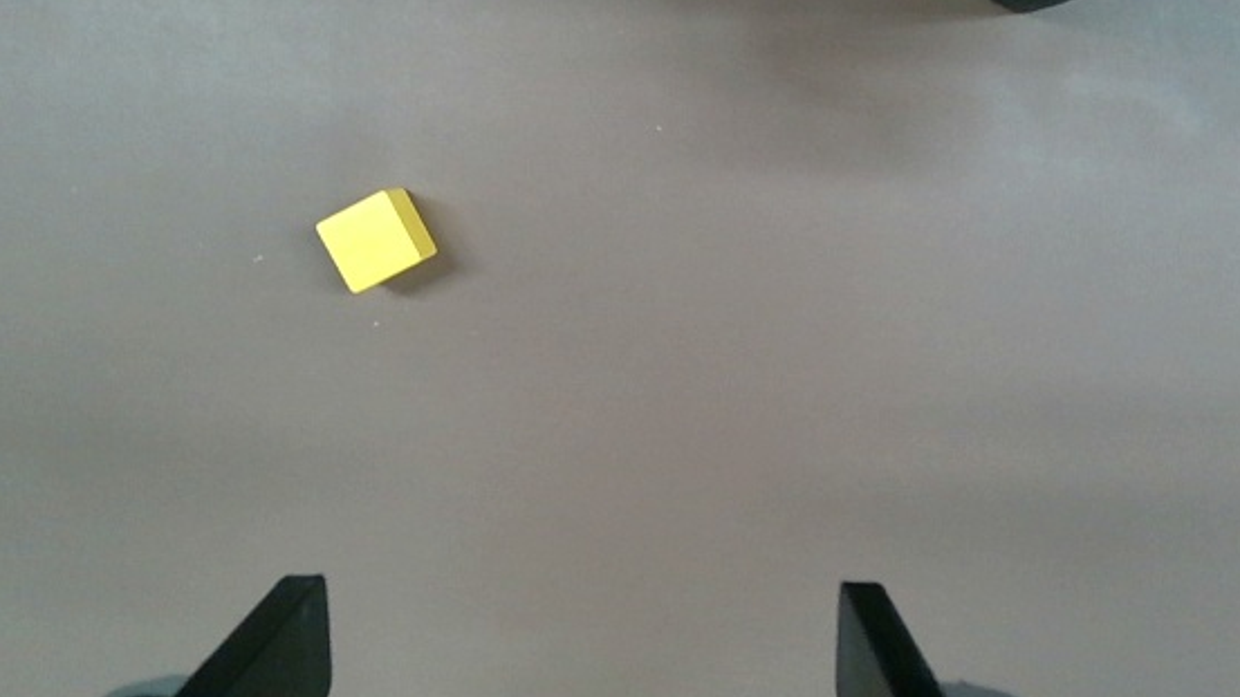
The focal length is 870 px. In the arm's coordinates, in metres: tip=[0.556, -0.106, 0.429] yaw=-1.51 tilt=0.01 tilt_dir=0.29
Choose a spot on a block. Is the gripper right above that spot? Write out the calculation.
Block: at (377, 238)
Spot straight below the gripper: (628, 308)
Offset right in the picture ≈ -0.153 m
Offset up in the picture ≈ 0.052 m
Picture right, in the arm's axes = (cos(yaw), sin(yaw)) = (cos(-1.51), sin(-1.51)) = (0.061, -0.998)
Picture up, in the arm's axes = (-sin(yaw), cos(yaw)) = (0.998, 0.061)
Move = offset right * picture right + offset up * picture up = -0.153 * (0.061, -0.998) + 0.052 * (0.998, 0.061) = (0.043, 0.156) m
Target = tip + move = (0.556, -0.106) + (0.043, 0.156) = (0.599, 0.050) m
Length of the move = sqrt(0.043^2 + 0.156^2) = 0.162 m
Lined up (within 0.02 m)? 0.162 >= 0.02, so no
